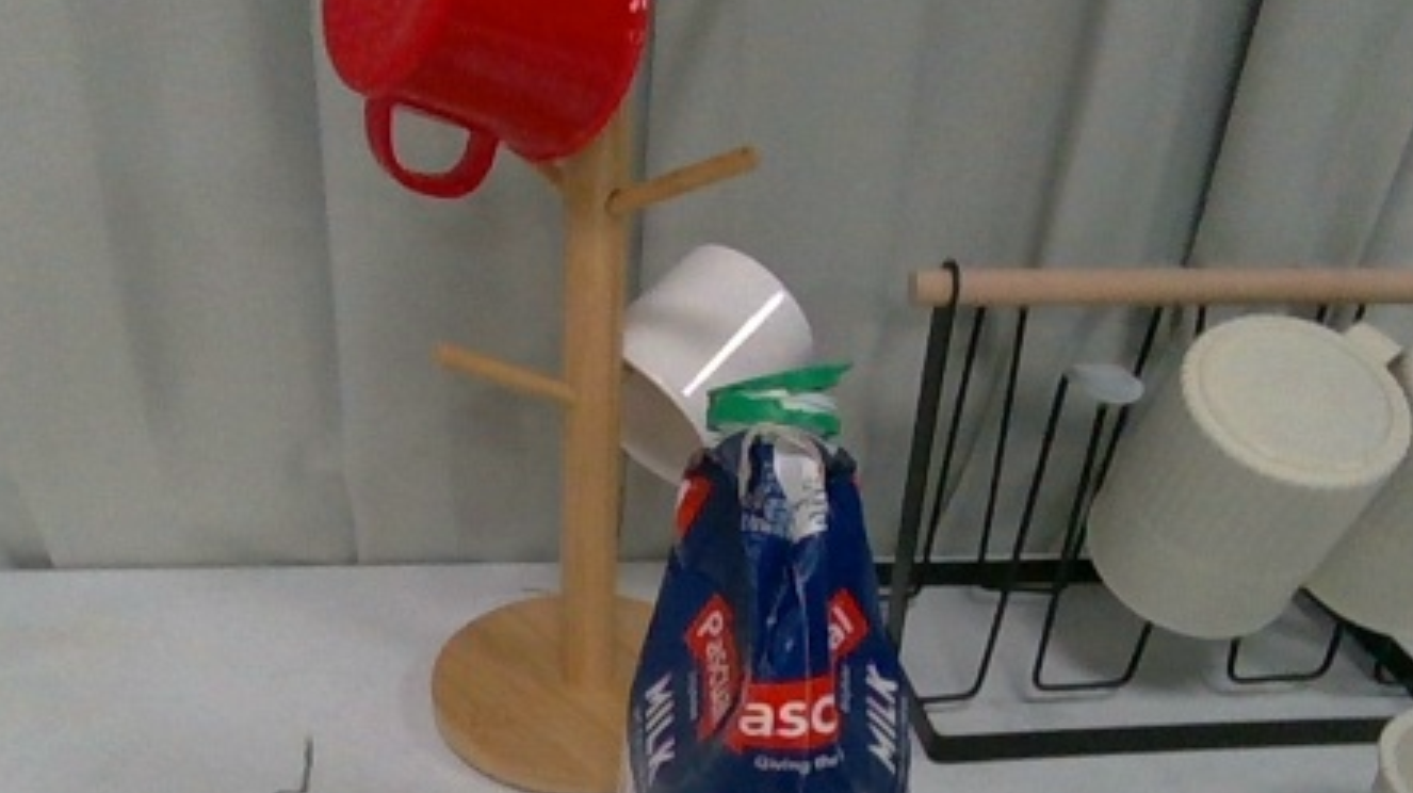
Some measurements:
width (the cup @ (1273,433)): 2.9 inches
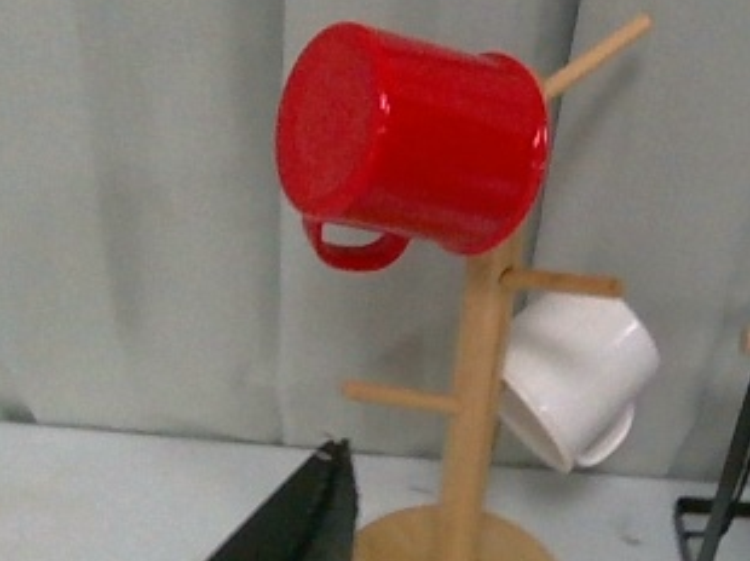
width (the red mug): 3.5 inches
